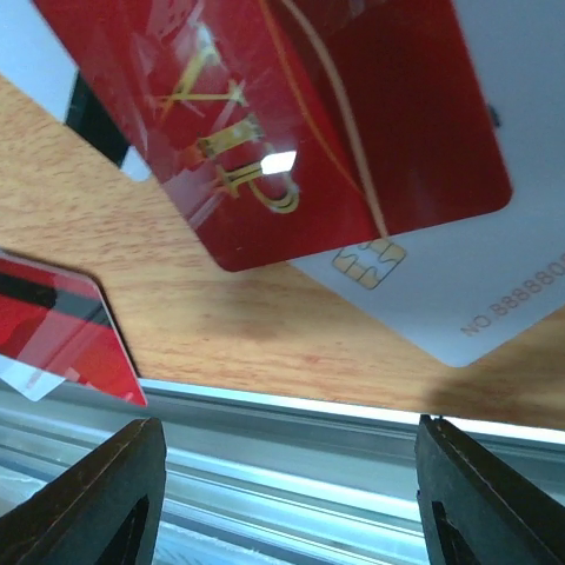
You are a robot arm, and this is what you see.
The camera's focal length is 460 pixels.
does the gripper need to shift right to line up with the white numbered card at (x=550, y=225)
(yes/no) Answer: yes
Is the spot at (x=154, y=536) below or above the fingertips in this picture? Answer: below
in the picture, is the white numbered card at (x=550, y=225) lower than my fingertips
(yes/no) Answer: no
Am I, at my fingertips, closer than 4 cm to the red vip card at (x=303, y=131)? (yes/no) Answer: no
